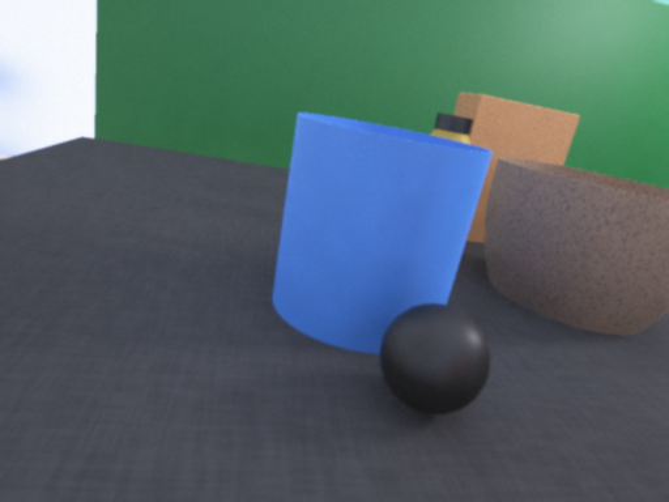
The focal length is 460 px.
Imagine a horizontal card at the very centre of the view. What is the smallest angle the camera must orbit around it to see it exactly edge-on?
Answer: ~18 deg
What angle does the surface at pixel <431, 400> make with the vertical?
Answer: ~18 deg
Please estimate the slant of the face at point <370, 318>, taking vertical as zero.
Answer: ~1 deg
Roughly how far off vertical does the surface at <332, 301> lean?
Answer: ~1 deg
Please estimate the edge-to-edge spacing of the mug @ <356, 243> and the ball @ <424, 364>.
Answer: ~0.014 m
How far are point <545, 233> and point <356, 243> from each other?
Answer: ~0.145 m
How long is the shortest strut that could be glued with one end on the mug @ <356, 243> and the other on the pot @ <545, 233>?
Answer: ~0.059 m
